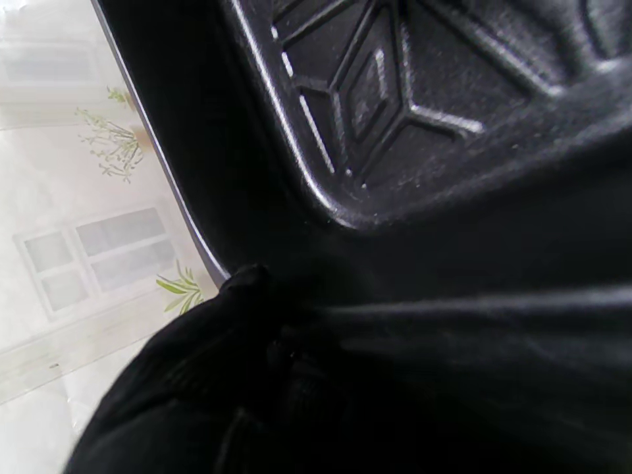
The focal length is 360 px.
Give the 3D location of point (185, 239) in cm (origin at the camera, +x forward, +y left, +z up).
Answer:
(45.1, 16.9, -0.3)

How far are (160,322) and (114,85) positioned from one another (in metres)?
0.316

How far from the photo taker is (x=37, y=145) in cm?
37.6

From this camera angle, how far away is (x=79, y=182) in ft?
1.286

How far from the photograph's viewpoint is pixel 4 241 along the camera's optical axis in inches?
13.29

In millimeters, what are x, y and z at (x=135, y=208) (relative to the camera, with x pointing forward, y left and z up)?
(423, 221, 35)

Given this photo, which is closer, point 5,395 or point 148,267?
point 5,395

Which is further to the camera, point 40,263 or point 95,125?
point 95,125

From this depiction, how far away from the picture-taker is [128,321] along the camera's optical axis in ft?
1.263

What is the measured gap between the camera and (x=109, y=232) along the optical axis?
39.7cm

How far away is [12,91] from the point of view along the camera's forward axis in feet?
1.233

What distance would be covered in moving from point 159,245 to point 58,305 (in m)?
0.126

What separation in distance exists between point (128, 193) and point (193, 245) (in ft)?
0.330

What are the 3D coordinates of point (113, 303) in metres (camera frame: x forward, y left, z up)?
(0.381, 0.228, -0.075)

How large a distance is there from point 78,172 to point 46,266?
4.52 inches

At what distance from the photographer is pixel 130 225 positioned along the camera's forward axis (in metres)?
0.412

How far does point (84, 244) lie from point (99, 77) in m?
0.226

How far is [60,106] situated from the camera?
1.324 feet

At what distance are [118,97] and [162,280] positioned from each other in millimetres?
252

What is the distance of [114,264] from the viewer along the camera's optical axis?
1.283 ft
